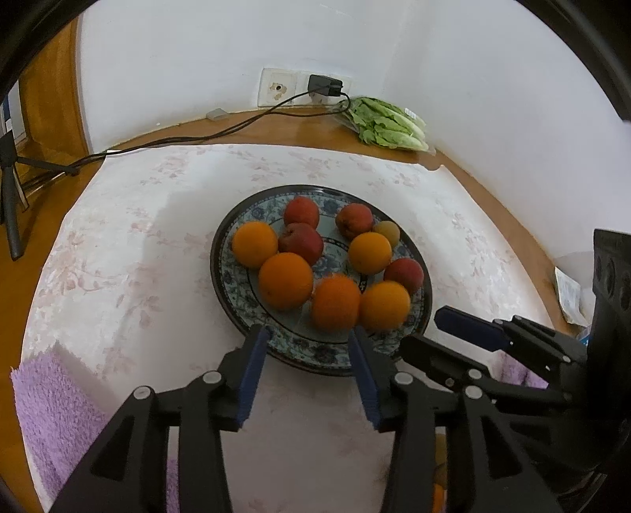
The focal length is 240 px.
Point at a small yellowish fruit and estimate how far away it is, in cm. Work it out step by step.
Location: (386, 233)
Edges: (378, 222), (399, 240)
Span in pixels = sqrt((399 - 378)**2 + (240 - 222)**2) = 28 px
Real span ~ 2.4 cm
Depth = focal length * real span / span in pixels = 240 * 2.4 / 28 = 20.6 cm
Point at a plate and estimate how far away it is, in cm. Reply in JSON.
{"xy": [421, 317], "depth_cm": 16.7}
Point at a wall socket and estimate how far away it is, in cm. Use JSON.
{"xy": [277, 87], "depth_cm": 39.0}
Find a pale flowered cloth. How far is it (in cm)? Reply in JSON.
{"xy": [126, 245], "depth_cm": 16.3}
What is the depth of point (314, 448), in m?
0.114
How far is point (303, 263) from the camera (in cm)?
14.8
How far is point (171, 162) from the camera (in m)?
0.247
